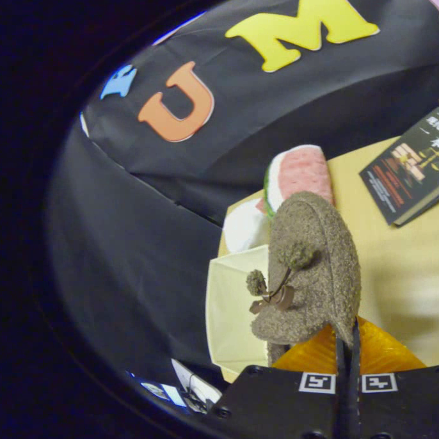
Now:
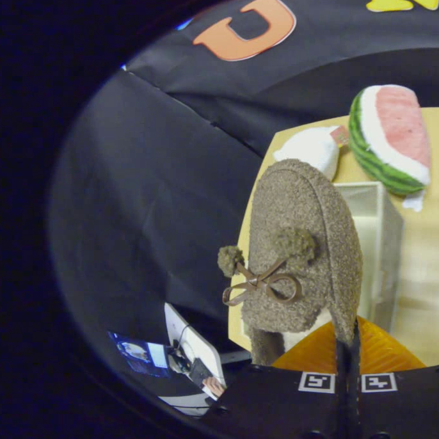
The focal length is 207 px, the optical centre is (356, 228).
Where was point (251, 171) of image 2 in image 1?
[215, 242]
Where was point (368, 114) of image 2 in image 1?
[273, 183]
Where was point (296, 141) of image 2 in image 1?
[234, 215]
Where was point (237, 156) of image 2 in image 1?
[202, 230]
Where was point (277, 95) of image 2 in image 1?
[219, 172]
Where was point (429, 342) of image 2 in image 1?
hidden
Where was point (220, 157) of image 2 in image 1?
[190, 232]
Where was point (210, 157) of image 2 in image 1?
[181, 232]
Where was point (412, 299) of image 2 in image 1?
hidden
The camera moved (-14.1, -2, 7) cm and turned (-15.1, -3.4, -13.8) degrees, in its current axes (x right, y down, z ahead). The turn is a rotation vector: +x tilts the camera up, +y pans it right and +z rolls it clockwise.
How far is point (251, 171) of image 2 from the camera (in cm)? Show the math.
Match in image 1: (215, 242)
Lens distortion: too large to triangulate
Depth by eye ~ 85.0 cm
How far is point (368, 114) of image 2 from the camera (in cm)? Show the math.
Match in image 1: (273, 183)
Lens distortion: too large to triangulate
Depth by eye ~ 30.6 cm
